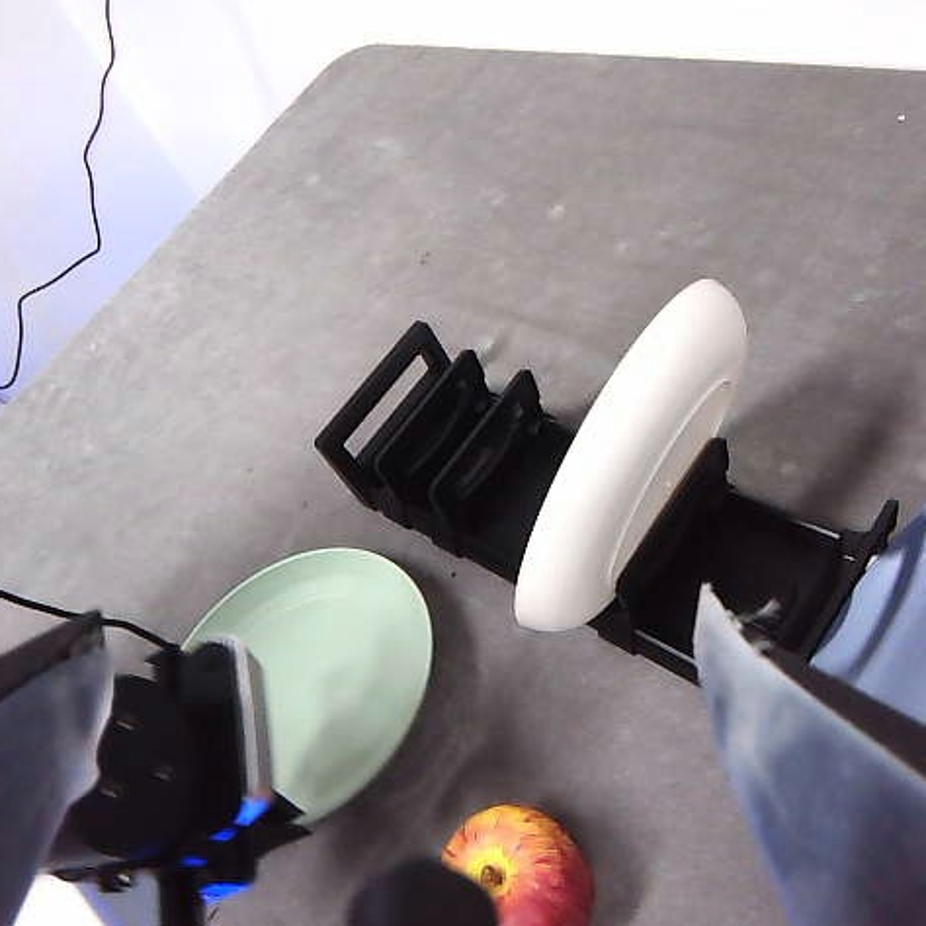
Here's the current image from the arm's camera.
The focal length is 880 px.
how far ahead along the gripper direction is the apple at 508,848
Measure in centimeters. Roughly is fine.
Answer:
21 centimeters
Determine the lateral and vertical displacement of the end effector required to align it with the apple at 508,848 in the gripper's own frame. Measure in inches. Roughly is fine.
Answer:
right 2 inches / down 10 inches
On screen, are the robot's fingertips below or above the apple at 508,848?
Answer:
above
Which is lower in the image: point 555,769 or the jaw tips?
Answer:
point 555,769
